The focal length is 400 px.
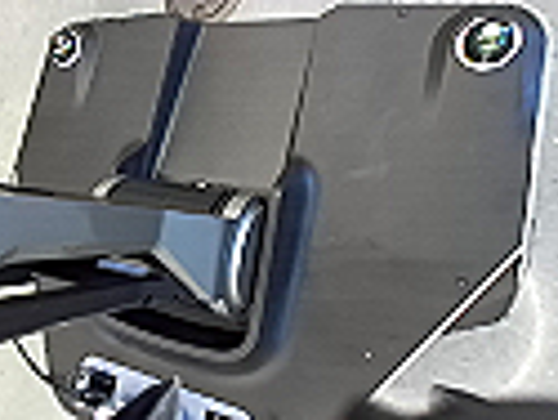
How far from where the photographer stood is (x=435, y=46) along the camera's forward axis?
41.5 cm

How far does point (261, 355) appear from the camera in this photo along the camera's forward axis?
15.51 inches

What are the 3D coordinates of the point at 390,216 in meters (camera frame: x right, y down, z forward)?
(0.107, 0.007, 0.398)

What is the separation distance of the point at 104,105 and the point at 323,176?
1.062 feet

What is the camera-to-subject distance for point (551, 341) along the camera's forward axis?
59.5 cm

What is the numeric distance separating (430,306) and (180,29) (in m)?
0.453

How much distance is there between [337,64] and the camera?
442mm

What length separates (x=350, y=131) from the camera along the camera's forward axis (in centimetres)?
42.3

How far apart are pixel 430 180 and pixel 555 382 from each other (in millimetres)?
412

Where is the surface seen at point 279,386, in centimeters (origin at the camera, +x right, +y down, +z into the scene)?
(0.0, 17.1, 39.0)

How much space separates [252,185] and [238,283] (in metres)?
0.149

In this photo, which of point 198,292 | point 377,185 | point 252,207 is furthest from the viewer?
point 377,185

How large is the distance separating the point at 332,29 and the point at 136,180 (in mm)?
271

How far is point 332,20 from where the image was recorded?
1.488 feet

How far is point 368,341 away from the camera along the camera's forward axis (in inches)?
14.89

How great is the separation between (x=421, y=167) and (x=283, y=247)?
0.155 meters

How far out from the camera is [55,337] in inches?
19.64

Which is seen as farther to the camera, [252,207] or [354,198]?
[354,198]

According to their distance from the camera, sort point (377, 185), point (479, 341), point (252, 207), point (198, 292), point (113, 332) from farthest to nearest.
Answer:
point (479, 341), point (113, 332), point (377, 185), point (252, 207), point (198, 292)

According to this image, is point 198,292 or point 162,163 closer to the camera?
point 198,292

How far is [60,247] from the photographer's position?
0.200 meters

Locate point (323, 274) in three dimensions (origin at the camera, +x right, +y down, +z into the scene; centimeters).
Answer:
(4.3, 6.3, 39.9)

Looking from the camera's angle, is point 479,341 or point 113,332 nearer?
point 113,332
